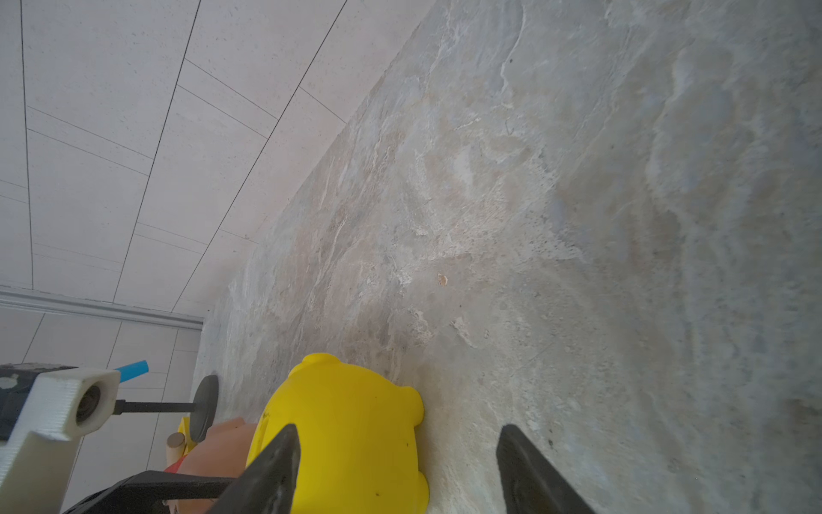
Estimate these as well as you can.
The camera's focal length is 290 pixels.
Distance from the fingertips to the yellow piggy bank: 0.08 metres.
